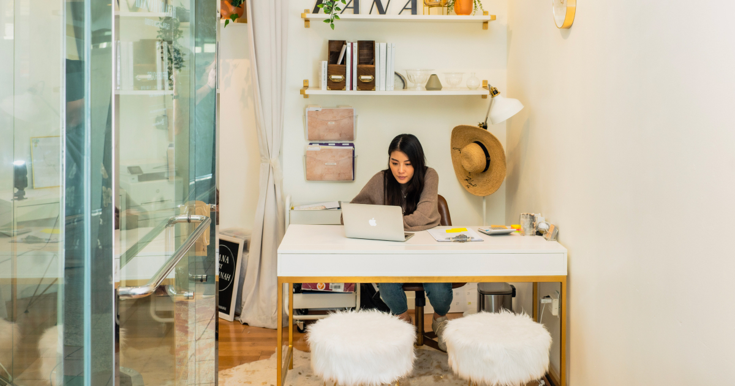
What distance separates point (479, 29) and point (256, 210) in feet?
6.00

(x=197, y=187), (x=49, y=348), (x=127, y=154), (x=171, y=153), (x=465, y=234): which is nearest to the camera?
(x=49, y=348)

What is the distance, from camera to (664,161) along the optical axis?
1.50 meters

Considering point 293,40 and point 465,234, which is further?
point 293,40

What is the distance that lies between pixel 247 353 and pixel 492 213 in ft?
5.80

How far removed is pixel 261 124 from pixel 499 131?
59.7 inches

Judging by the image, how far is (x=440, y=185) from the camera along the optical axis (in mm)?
3354

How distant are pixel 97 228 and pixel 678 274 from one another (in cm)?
149

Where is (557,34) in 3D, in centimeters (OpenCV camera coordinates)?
(88, -74, 231)

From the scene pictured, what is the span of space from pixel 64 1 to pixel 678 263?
5.19ft

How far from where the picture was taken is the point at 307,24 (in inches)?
123

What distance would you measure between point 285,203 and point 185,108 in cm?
172

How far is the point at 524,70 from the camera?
9.28 feet

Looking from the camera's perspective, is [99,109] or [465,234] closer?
[99,109]

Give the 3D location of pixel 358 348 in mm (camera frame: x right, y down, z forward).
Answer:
(-32, 517, 1654)

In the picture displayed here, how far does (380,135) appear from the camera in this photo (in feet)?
10.8

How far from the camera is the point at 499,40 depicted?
322cm

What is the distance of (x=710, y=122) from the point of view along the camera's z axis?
1.30m

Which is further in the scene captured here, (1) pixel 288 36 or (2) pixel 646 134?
(1) pixel 288 36

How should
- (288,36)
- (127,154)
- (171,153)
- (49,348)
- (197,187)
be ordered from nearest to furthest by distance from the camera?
(49,348) → (127,154) → (171,153) → (197,187) → (288,36)

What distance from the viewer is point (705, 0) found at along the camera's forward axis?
133 cm

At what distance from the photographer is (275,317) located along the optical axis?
2.99 metres

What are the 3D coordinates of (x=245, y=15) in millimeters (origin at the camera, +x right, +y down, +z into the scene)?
(-787, -1142, 3201)
